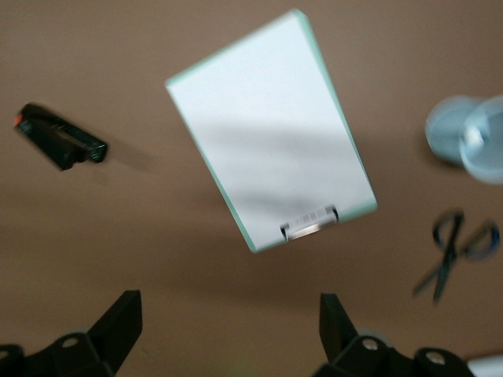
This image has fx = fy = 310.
lateral correction for the clipboard at (259, 106):
right
